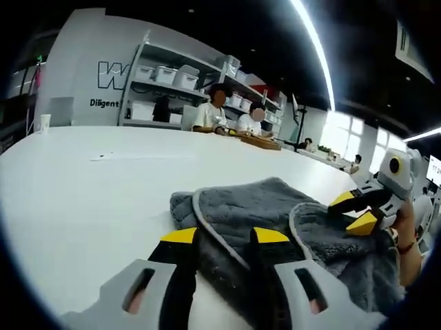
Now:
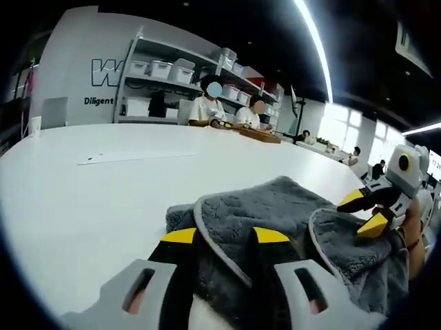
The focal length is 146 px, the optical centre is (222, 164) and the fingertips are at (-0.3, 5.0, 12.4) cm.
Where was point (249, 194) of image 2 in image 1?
[242, 190]
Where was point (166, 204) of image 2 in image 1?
[169, 193]
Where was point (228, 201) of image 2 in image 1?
[222, 193]
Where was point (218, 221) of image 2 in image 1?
[212, 208]
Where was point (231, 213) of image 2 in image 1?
[224, 202]
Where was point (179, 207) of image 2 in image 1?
[181, 193]
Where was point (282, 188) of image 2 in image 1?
[272, 187]
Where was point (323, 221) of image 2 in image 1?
[305, 213]
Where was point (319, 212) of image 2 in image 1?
[302, 206]
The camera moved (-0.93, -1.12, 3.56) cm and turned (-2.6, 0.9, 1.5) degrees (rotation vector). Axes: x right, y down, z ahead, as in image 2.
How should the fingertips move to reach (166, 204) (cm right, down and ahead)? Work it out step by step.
Match in image 1: (169, 193)
Lens distortion: too large to triangulate
Estimated depth ~ 16.5 cm
Right of the camera ~ -6.9 cm
Down from the camera ~ 4.9 cm
Offset = (right, down, depth) - fingertips = (-6.9, 4.9, 16.5) - (-0.3, 5.0, 12.4) = (-6.6, -0.1, 4.1) cm
Between the fingers? no
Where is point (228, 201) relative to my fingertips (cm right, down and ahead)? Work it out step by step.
Match in image 1: (222, 193)
Lens distortion: small
With the camera's turn undone = (222, 193) rotated by (2.6, -0.9, -1.5) degrees = (220, 186)
Shift in y = 186 - 201 = -15 px
Pixels from centre = 186 - 164 = 22 px
Depth = (focal length * move down - pixels from centre * move ahead) / shift = (146 * (-1.12) - 22 * 3.56) / (-15) = (-163.52 - 78.32) / (-15) = -241.84 / (-15) = 16.1 cm
Right of the camera = (x - centre x) * depth / focal length = (228 - 222) * 16.1 / 146 = 0.7 cm
Down from the camera = (y - centre y) * depth / focal length = (201 - 164) * 16.1 / 146 = 4.1 cm
Offset = (right, down, depth) - fingertips = (0.7, 4.1, 16.1) - (-0.3, 5.0, 12.4) = (1.0, -0.9, 3.7) cm
Between the fingers? no
